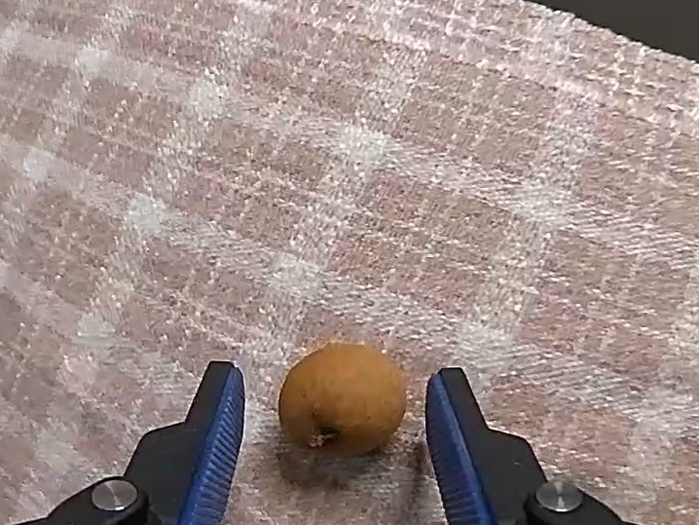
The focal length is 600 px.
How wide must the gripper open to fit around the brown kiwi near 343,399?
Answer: 0.027 meters
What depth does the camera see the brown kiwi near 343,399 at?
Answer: 0.120 meters
